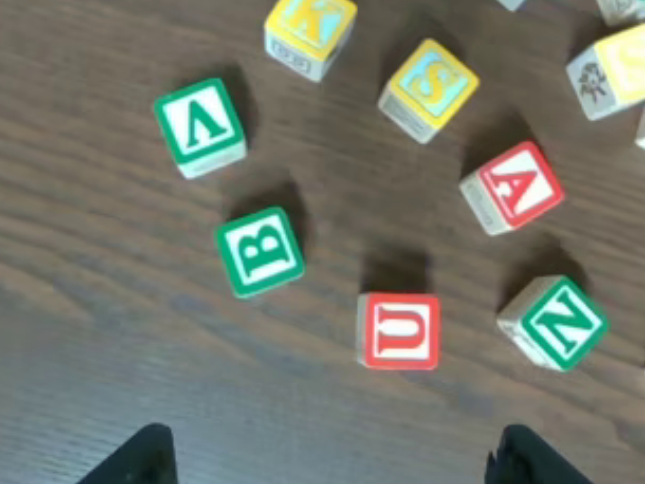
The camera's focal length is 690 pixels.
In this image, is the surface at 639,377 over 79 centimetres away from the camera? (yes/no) No.
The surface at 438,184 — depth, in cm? 31.9 centimetres.
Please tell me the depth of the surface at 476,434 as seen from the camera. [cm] 31.0 centimetres.
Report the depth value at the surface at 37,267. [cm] 30.3 centimetres.
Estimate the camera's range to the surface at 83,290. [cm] 30.4 centimetres.
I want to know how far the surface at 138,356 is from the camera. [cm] 30.3 centimetres.
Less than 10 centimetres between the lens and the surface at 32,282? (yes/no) No.
